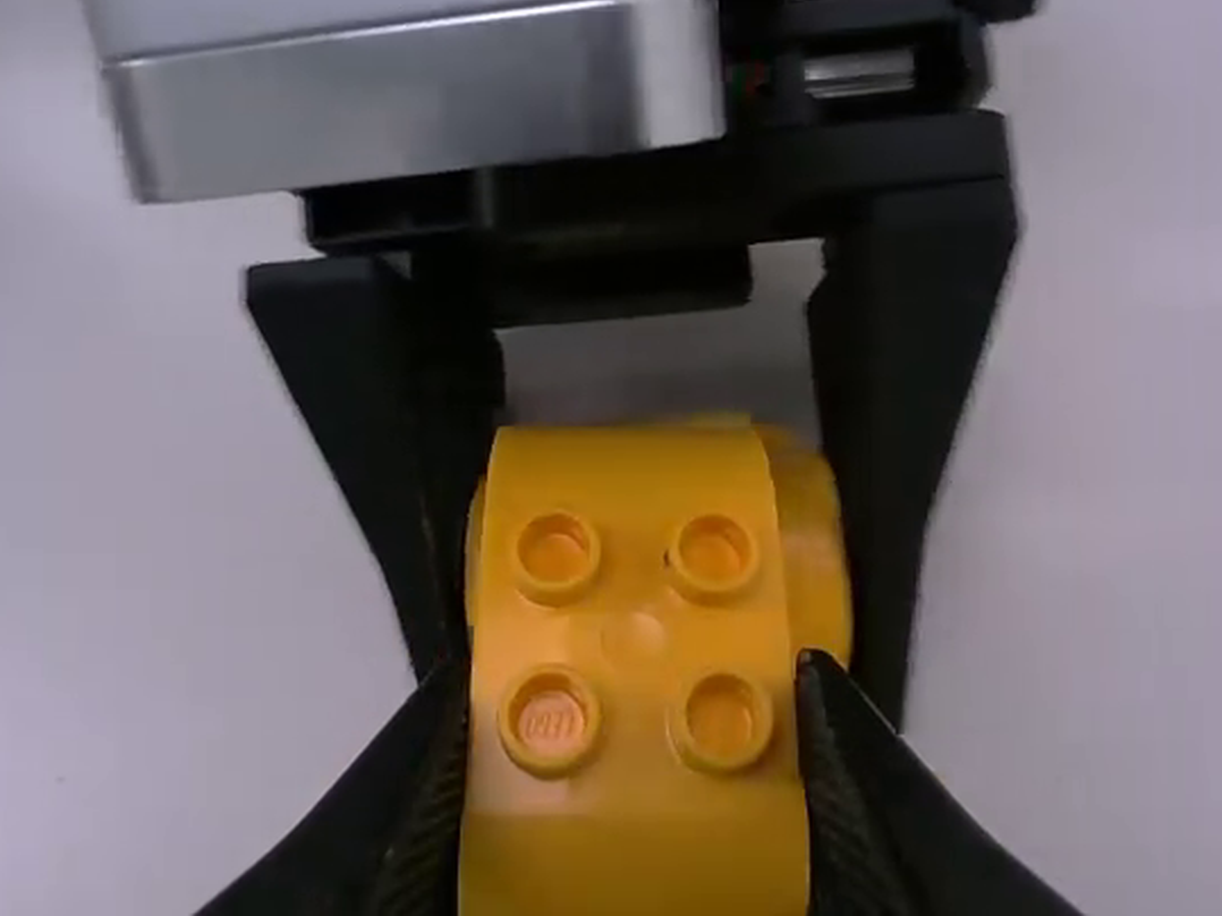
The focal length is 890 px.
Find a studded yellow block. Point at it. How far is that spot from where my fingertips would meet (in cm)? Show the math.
Where the fingertips would meet: pixel (632, 708), depth: about 9.5 cm
Studded yellow block: pixel (656, 570), depth: about 9.4 cm
Ahead = object depth - fingertip depth = 9.4 - 9.5 = -0.1 cm
Right of the fingertips: about 0.3 cm
Down from the fingertips: about -1.5 cm
Total distance = sqrt(ahead^2 + right^2 + down^2) = sqrt((-0.1)^2 + 0.3^2 + (-1.5)^2) = 1.5 cm
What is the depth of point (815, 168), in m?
0.108
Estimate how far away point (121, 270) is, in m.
0.220
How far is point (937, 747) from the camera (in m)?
0.138
